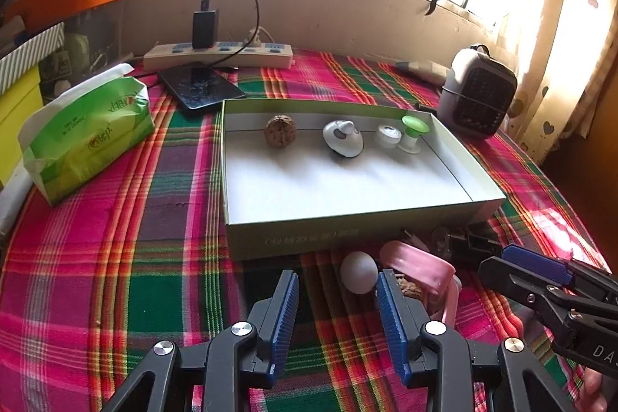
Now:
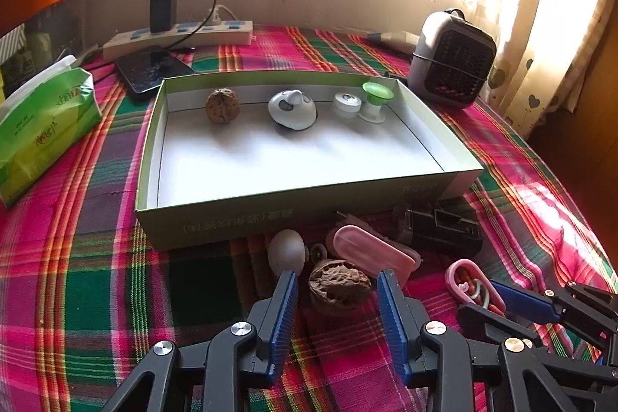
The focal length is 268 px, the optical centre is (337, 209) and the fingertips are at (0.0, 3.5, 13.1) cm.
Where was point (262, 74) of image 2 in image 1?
[313, 103]
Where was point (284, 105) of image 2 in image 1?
[338, 134]
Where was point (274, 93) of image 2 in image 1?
[327, 122]
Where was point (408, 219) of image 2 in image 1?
[447, 242]
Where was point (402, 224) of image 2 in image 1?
[441, 246]
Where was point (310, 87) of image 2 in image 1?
[357, 117]
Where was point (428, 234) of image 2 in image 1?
[463, 255]
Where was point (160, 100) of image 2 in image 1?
[223, 119]
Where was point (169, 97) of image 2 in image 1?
[227, 117]
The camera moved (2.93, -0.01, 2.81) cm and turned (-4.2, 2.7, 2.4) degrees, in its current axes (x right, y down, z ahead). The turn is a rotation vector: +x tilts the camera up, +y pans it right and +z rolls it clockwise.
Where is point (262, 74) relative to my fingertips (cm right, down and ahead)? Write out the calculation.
Match in image 1: (313, 103)
Lens distortion: too large to triangulate
Depth by eye ≈ 21.0 cm
Right of the camera ≈ -6.6 cm
Down from the camera ≈ -11.9 cm
From the fingertips = (right, down, depth) - fingertips = (-6.6, -11.9, 21.0) - (0.0, 3.5, 13.1) = (-6.6, -15.4, 7.9) cm
Between the fingers? no
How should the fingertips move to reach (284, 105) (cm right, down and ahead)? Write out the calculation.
Match in image 1: (338, 134)
Lens distortion: too large to triangulate
Depth by eye ≈ 20.5 cm
Right of the camera ≈ -4.3 cm
Down from the camera ≈ -8.5 cm
From the fingertips = (right, down, depth) - fingertips = (-4.3, -8.5, 20.5) - (0.0, 3.5, 13.1) = (-4.3, -12.0, 7.4) cm
Between the fingers? no
